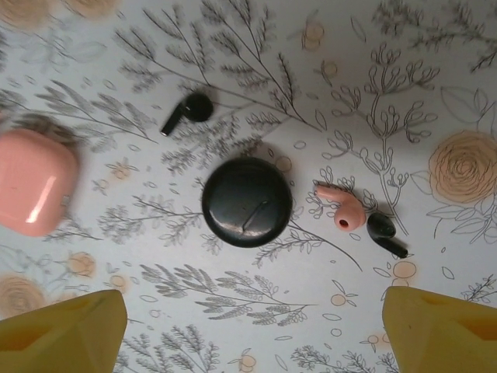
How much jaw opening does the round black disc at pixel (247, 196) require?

4.7 centimeters

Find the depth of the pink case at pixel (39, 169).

16.3 centimeters

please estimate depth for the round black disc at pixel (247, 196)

15.8 centimeters

